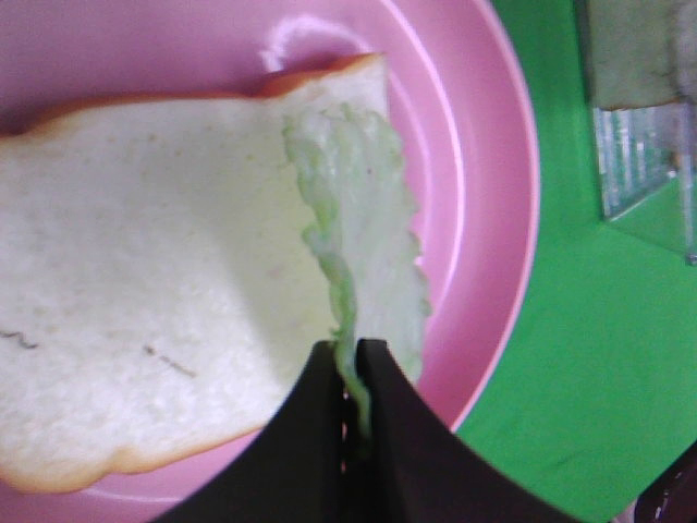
From this vantage point, how far off is the spot at (58, 465) in centimetres? No need to be exact.
=> 14 cm.
Could you check if the spot at (480, 146) is closer to the camera than 47 cm? (yes/no)
=> Yes.
How distant is the spot at (272, 264) from the spot at (282, 80) in centimetres? No need to be exact.
=> 5 cm.
How much distance separates the camera from the spot at (230, 175) in centimetres? No need to be exact.
=> 14 cm.
